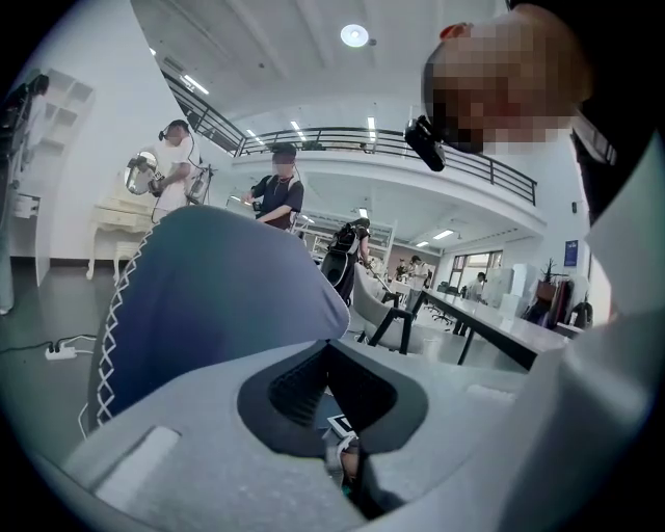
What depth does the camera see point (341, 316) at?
About 0.38 m.
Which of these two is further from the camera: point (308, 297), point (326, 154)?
That's point (326, 154).
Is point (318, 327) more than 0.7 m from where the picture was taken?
No.
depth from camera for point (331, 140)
Depth: 3.11 m.
